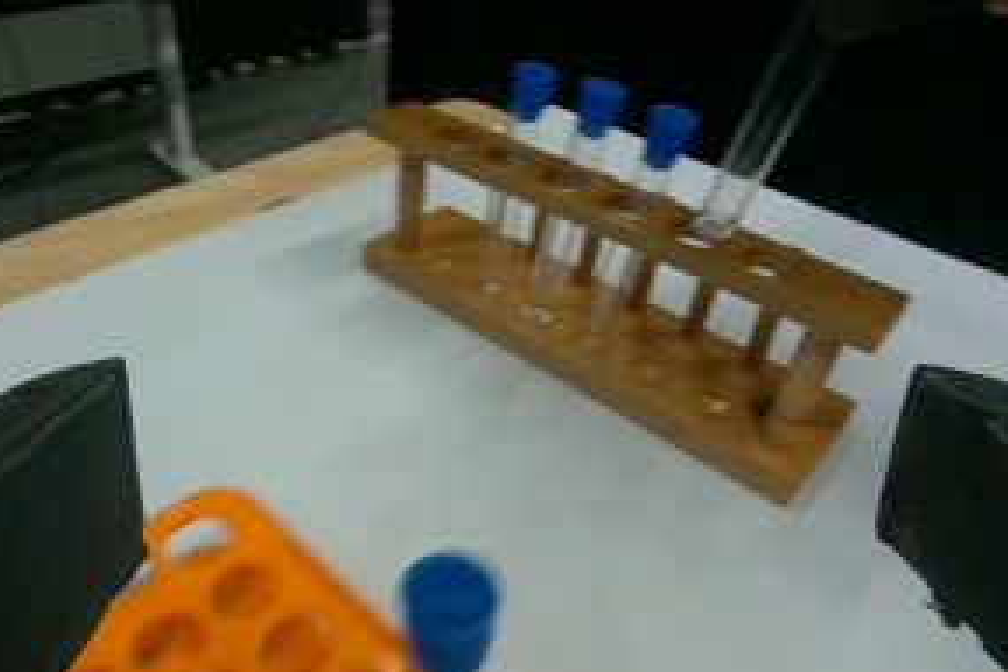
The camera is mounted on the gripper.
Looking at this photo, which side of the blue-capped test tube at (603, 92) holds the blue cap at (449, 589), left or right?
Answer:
Left.
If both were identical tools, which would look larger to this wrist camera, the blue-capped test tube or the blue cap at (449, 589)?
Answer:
The blue cap.
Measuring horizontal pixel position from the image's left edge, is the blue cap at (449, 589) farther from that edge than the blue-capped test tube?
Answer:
No.
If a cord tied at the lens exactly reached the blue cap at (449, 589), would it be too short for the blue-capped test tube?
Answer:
Yes.
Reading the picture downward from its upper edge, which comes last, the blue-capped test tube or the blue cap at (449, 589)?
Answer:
The blue cap.
